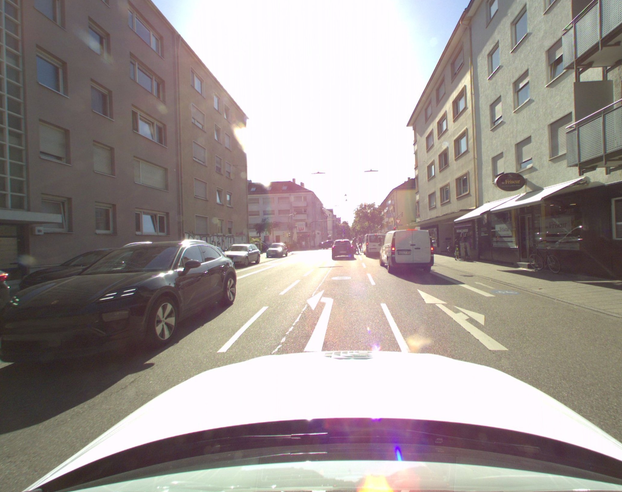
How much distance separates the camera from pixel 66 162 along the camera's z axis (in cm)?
1331

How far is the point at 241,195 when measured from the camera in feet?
106

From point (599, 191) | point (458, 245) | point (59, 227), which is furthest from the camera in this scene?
point (458, 245)

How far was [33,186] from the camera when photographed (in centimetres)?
1189

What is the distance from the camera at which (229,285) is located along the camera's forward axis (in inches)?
301

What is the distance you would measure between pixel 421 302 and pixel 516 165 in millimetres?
10162

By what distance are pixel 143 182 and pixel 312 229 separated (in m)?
49.1

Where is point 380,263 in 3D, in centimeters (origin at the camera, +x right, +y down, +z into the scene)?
(430, 105, 1762)

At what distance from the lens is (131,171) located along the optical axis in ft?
54.6

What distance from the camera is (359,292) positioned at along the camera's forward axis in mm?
8197

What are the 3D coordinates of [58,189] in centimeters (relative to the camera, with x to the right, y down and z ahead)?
(-982, -219, 1276)

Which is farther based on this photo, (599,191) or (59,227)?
(59,227)

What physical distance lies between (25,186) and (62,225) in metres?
1.98

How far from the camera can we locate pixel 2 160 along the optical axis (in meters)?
11.0

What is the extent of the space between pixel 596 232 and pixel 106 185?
1982 centimetres

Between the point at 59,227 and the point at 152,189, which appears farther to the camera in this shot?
the point at 152,189

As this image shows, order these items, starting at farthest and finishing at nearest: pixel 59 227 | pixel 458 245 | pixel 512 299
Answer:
1. pixel 458 245
2. pixel 59 227
3. pixel 512 299

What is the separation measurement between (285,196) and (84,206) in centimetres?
5379

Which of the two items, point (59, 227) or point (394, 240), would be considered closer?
point (394, 240)

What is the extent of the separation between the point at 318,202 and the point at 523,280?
71128 mm

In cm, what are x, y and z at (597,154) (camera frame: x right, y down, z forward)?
(728, -228, 664)

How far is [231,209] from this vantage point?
97.4 feet

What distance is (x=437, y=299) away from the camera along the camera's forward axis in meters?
6.88
